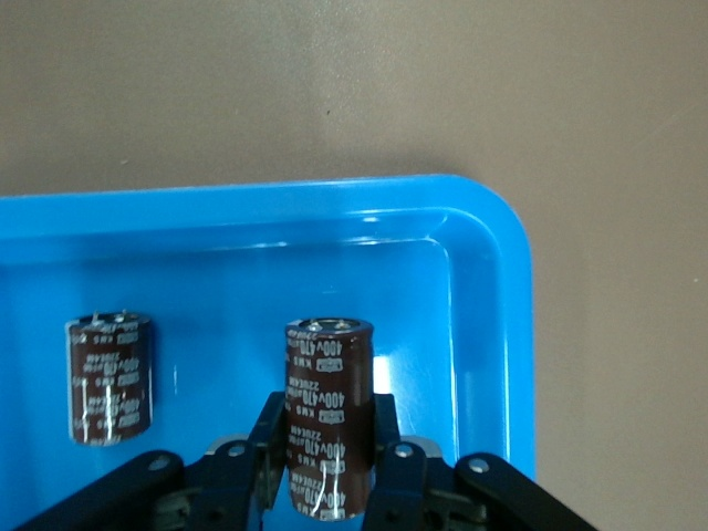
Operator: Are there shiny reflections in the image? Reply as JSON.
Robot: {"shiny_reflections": true}
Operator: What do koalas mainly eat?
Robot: Eucalyptus leaves
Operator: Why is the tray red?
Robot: The tray is actually blue, not red.
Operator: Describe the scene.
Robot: A black gripper is reaching over a blue plastic tray on a plain greyish-brown surface. A tall brown cylindrical capacitor with white printing sits between its jaws, and a shorter one stands to the left in the tray.
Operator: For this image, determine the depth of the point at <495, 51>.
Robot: 0.191 m
